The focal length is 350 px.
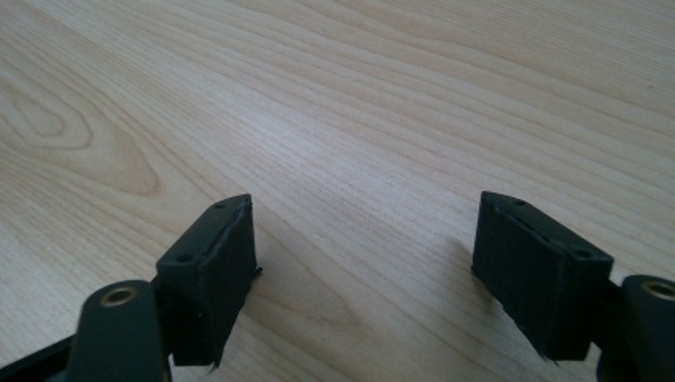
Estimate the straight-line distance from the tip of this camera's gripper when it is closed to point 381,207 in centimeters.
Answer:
0.8

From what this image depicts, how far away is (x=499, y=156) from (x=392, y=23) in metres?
0.085

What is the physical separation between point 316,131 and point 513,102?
0.268 feet

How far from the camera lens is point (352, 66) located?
0.152 metres

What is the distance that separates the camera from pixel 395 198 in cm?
11.9

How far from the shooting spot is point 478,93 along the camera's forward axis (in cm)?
14.3

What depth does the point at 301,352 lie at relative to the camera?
95 mm

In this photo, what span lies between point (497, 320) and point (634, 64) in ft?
0.452

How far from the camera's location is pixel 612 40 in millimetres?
160

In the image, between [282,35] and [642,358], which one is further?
[282,35]

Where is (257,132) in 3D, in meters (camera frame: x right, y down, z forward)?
(-0.031, -0.022, 0.133)

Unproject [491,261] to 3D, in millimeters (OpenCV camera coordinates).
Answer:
(37, 17, 83)

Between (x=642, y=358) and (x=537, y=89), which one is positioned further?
(x=537, y=89)

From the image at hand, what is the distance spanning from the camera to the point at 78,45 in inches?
6.24

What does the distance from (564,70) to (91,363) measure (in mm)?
185

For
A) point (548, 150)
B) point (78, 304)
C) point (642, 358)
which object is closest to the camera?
point (642, 358)

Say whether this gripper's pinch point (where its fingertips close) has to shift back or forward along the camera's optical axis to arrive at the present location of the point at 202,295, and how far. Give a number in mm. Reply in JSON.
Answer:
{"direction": "back", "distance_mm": 51}

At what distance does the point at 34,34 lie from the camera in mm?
162

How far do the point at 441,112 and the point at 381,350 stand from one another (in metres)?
0.092

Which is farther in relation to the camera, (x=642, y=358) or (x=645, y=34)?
(x=645, y=34)

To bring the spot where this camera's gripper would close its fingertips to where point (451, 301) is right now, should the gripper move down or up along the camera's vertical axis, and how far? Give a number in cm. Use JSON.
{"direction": "down", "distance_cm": 2.6}

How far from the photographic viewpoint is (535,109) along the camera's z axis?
13.9cm

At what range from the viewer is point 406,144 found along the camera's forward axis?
0.130m

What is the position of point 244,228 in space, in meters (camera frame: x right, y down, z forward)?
(-0.022, 0.009, 0.081)

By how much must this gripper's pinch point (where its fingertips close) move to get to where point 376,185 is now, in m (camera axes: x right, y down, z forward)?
(0.005, -0.008, 0.009)

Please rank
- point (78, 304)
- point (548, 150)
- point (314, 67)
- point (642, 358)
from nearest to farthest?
point (642, 358) → point (78, 304) → point (548, 150) → point (314, 67)
